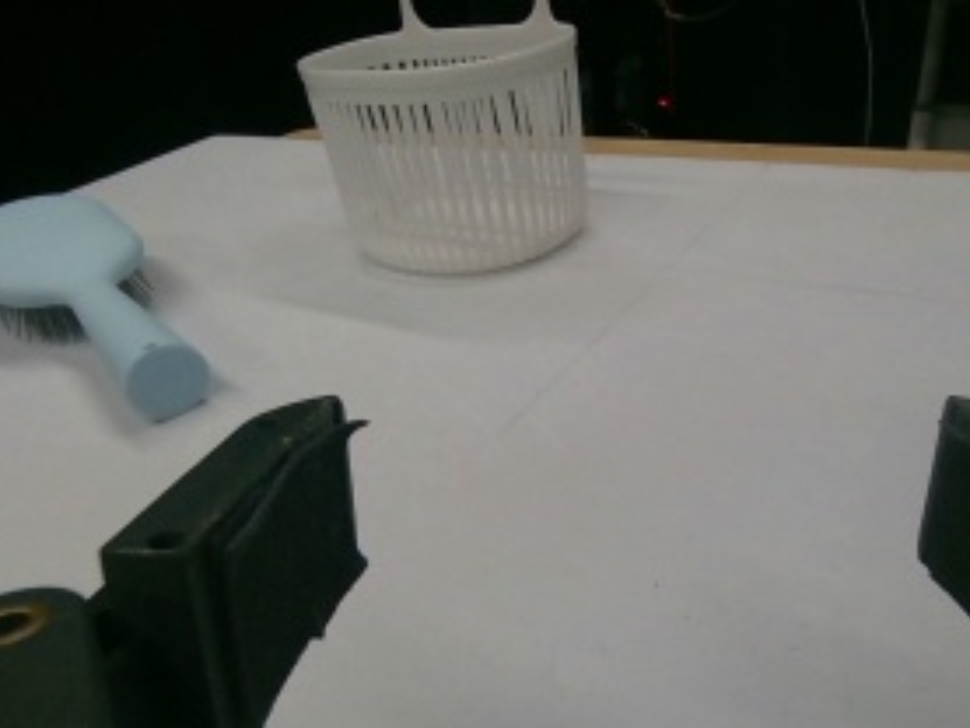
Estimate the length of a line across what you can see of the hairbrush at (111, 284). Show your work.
True size ≈ 6.0 cm
Edge pixels: (56, 340), (143, 253)
Size in the image = sqrt((143 - 56)^2 + (340 - 253)^2) = 123 px
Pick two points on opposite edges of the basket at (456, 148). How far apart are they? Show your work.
True size ≈ 11.8 cm
Edge pixels: (326, 146), (581, 126)
Size in the image = sqrt((581 - 326)^2 + (146 - 126)^2) = 256 px
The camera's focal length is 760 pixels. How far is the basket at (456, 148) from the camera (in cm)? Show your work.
Distance = focal length * true size / size in the image = 760 * 11.8 / 256 = 35.0 cm
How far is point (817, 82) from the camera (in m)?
1.582
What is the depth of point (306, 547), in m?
0.084
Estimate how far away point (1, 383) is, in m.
0.330
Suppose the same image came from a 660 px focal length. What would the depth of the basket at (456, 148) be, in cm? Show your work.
Distance = focal length * true size / size in the image = 660 * 11.8 / 256 = 30.4 cm
